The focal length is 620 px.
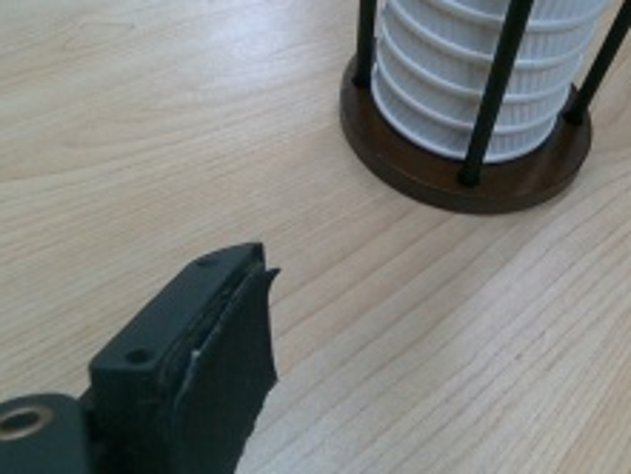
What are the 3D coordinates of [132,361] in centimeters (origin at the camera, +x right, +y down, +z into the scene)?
(-2.0, 1.4, 7.2)

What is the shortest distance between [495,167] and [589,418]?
9.9 centimetres

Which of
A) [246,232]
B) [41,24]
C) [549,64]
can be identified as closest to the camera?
[549,64]

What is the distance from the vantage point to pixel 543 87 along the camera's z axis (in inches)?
8.23

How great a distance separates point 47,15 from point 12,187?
0.10 meters

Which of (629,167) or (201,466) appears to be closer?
(201,466)

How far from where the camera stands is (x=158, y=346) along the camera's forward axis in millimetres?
72

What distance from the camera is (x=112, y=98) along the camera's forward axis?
0.854ft

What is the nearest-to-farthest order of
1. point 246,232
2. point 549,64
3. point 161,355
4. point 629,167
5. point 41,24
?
point 161,355 → point 549,64 → point 246,232 → point 629,167 → point 41,24

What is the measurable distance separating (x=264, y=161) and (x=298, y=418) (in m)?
0.10

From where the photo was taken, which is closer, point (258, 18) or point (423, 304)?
point (423, 304)

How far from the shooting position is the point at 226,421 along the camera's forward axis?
0.274 ft

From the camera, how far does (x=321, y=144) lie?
25.1 cm

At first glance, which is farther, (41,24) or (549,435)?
(41,24)

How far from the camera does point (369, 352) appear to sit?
0.645 ft

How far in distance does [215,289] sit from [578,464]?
14.3cm

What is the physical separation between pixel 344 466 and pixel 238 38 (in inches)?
7.67

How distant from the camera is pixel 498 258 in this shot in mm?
221

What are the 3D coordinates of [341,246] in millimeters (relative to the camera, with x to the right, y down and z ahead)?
(10, 4, 221)

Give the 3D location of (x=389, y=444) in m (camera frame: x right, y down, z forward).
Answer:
(0.022, 0.061, 0.179)

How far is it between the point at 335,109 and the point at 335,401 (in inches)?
5.03

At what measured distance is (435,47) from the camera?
0.20 meters

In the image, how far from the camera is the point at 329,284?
21.2 centimetres
